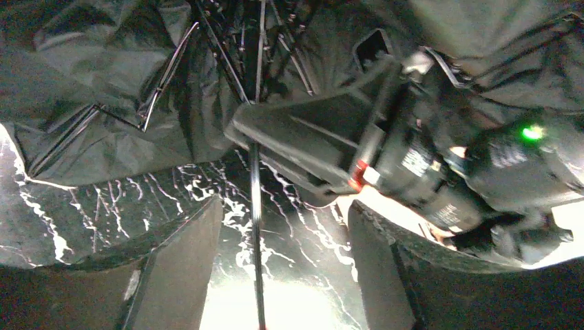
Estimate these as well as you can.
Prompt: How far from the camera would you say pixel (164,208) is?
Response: 43.3 centimeters.

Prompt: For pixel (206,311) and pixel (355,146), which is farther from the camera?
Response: Pixel (206,311).

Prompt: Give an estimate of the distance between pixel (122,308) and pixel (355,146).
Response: 15.8 centimeters.

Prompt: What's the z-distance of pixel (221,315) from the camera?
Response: 40.0 centimeters.

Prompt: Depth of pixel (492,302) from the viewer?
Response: 5.0 centimeters.

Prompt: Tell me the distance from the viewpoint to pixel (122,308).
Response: 6.3 centimeters.

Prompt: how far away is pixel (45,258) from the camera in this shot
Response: 35.6 centimeters.

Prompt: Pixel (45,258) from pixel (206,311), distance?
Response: 20.7 centimeters.

